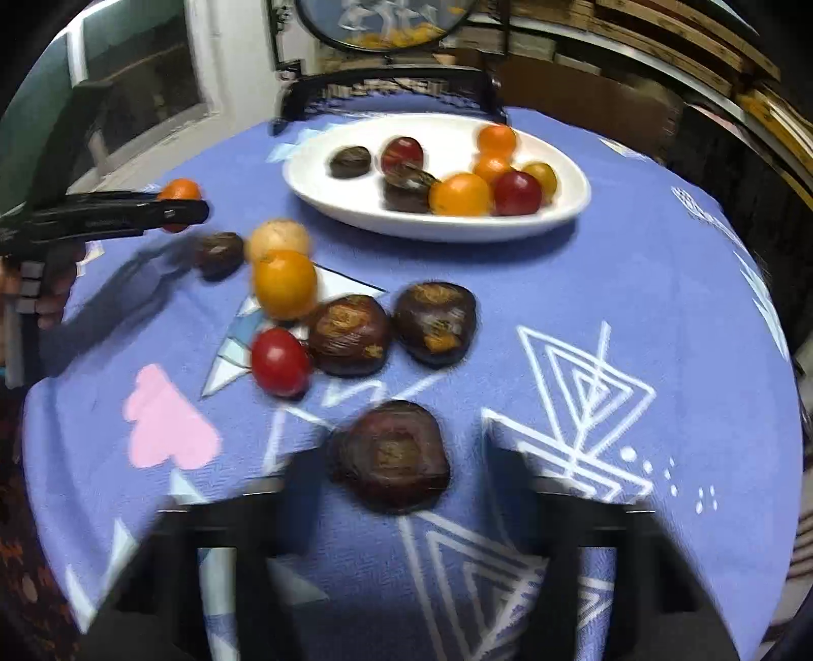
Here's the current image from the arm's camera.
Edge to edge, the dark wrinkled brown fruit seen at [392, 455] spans 38 millimetres.
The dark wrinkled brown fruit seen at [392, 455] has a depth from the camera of 100 millimetres.
